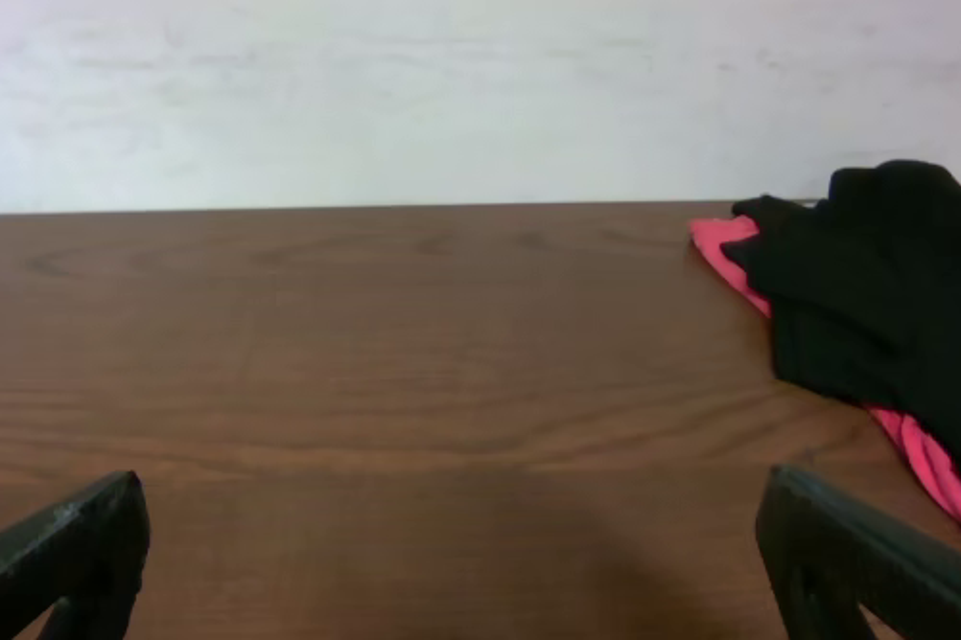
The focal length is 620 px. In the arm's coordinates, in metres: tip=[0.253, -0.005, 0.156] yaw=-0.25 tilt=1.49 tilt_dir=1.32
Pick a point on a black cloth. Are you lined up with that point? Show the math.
Black cloth: pixel (919, 303)
Going straight down, the gripper lands: below the picture
Error right in the picture: about 0.290 m
Error up in the picture: about 0.270 m
Picture right, in the arm's axes = (cos(yaw), sin(yaw)) = (cos(-0.25), sin(-0.25)) = (0.969, -0.247)
Picture up, in the arm's axes = (-sin(yaw), cos(yaw)) = (0.247, 0.969)
Move = error right * picture right + error up * picture up = 0.290 * (0.969, -0.247) + 0.270 * (0.247, 0.969) = (0.348, 0.190) m
Goal = tip + move = (0.253, -0.005) + (0.348, 0.190) = (0.601, 0.185) m
Length of the move = sqrt(0.348^2 + 0.190^2) = 0.396 m
Lined up (within 0.02 m)? 0.396 >= 0.02, so no
